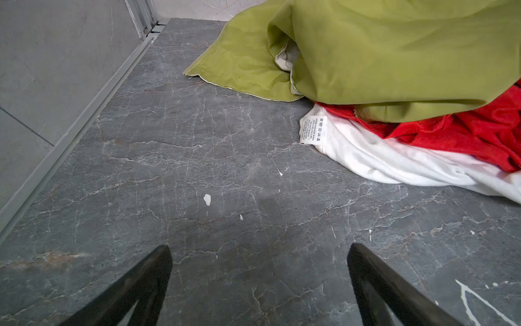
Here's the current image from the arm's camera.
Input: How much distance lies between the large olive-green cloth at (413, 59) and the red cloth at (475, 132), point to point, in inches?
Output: My estimate is 3.7 in.
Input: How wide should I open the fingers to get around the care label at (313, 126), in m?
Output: Approximately 0.026 m.
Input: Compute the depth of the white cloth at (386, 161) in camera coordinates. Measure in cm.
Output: Somewhere near 16.7 cm.
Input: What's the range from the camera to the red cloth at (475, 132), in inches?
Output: 6.3 in or so.
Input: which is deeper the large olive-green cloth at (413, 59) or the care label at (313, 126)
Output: The care label is further.
